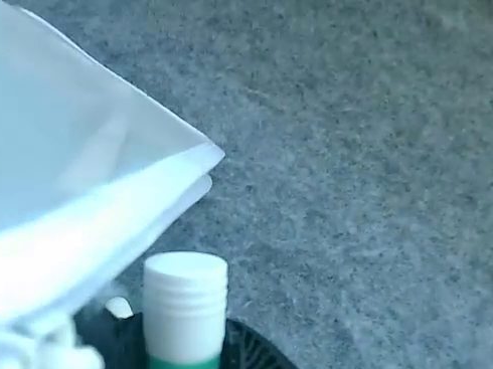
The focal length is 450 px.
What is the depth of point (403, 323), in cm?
20.2
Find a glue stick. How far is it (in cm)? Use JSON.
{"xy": [185, 284], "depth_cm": 11.2}
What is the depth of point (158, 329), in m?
0.114
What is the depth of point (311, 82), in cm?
24.2
